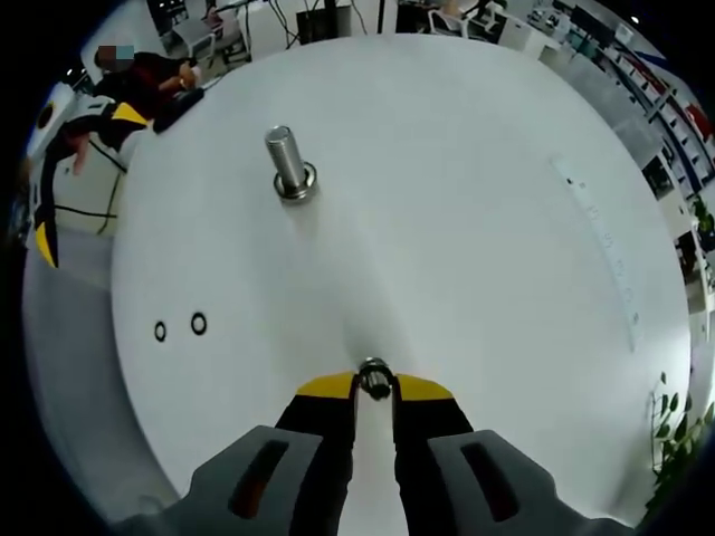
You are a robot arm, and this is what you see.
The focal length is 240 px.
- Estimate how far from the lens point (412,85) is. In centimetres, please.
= 24.3
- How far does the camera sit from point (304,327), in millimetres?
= 159
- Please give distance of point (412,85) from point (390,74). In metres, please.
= 0.043
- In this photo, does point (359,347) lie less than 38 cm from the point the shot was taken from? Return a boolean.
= true
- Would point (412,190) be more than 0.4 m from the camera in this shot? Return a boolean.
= false
